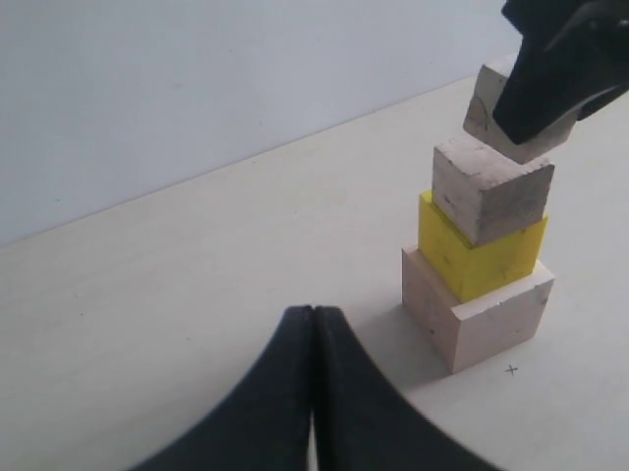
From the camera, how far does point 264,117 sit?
0.607 metres

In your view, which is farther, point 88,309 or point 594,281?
point 88,309

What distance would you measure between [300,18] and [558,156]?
333 millimetres

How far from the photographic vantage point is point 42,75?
47.7 centimetres

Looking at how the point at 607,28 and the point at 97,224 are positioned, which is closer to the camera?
the point at 607,28

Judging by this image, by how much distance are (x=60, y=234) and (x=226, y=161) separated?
213 millimetres

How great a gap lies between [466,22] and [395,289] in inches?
15.31

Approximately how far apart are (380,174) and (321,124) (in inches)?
4.84

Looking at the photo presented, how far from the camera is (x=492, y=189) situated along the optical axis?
0.275 metres

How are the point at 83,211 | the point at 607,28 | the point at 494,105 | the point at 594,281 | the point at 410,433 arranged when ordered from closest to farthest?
the point at 410,433 → the point at 607,28 → the point at 494,105 → the point at 594,281 → the point at 83,211

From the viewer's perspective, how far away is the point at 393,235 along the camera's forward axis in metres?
0.507

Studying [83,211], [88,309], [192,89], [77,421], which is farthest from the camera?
[83,211]

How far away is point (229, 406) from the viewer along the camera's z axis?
7.3cm

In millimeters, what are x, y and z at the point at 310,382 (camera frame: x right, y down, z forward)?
(0, 32, 93)

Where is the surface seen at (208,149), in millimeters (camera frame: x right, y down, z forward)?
(-129, -80, 604)

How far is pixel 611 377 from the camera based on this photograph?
376mm

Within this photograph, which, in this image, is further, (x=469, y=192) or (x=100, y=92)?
(x=100, y=92)

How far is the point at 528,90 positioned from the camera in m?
0.208

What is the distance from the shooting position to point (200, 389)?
1.352ft

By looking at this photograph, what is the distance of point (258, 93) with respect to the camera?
583 millimetres

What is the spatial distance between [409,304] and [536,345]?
0.106 metres

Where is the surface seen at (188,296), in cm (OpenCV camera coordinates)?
(-12.4, 8.3, 48.4)

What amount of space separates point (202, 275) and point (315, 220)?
135mm
